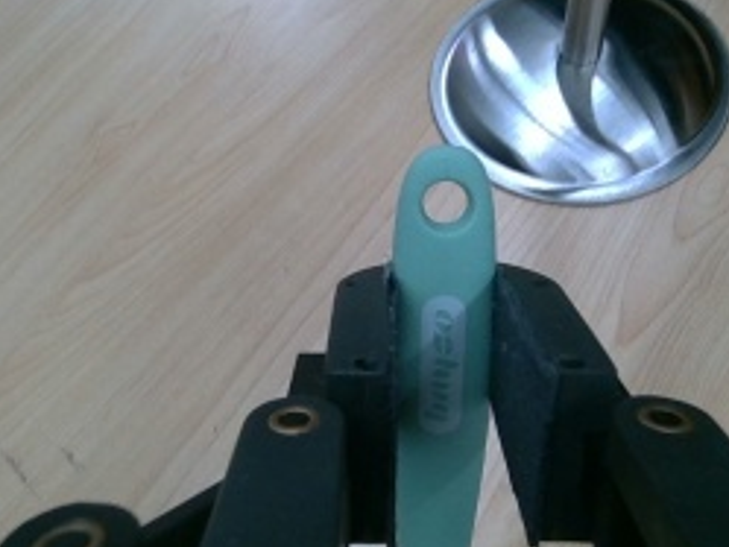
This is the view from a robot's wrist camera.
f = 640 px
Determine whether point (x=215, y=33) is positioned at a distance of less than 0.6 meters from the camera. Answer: Yes
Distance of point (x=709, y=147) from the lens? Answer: 0.289 meters
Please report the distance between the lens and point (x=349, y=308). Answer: 0.093 meters
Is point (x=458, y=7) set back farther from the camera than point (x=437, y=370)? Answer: Yes
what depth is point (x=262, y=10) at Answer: 0.385 meters
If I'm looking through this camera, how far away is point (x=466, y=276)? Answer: 0.097 meters
